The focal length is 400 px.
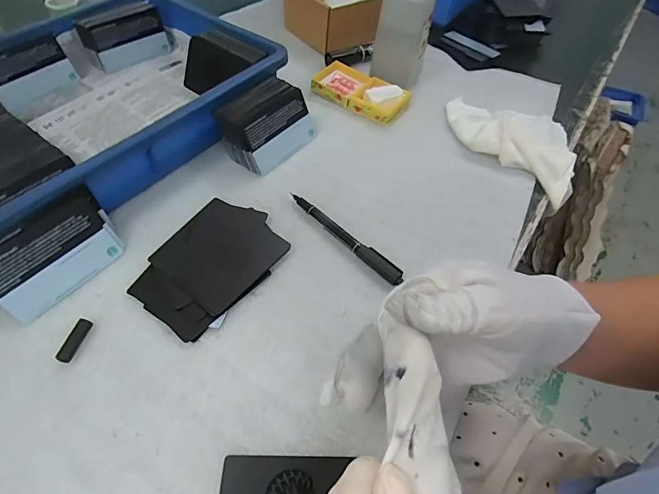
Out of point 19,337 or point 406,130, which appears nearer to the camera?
point 19,337

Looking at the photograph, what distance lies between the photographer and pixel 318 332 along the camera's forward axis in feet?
1.015

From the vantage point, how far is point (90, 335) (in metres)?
0.295

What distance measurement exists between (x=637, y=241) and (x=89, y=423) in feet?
5.616

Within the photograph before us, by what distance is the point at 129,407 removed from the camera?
26.9cm

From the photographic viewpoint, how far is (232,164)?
16.22 inches

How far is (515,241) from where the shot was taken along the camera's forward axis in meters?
0.378

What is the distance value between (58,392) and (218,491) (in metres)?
0.129

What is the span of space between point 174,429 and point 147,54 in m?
0.442

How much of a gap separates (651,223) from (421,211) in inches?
60.44

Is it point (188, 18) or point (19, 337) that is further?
point (188, 18)

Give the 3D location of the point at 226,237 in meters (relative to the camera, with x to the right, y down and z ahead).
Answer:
(-0.088, -0.008, 0.345)

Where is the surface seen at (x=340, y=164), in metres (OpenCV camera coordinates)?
(0.011, -0.086, 0.423)

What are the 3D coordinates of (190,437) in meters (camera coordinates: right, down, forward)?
(-0.089, 0.122, 0.260)

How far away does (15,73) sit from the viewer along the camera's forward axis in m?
0.429

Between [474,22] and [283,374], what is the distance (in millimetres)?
563

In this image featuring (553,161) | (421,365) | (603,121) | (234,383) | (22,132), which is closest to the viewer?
(421,365)

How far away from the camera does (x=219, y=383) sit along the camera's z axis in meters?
0.282

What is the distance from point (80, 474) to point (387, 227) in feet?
0.958

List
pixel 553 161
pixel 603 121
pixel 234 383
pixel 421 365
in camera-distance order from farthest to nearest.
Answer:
pixel 603 121 > pixel 553 161 > pixel 234 383 > pixel 421 365

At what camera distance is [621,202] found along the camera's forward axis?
152.8 centimetres

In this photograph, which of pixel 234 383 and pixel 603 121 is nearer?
pixel 234 383

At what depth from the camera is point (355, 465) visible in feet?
0.598
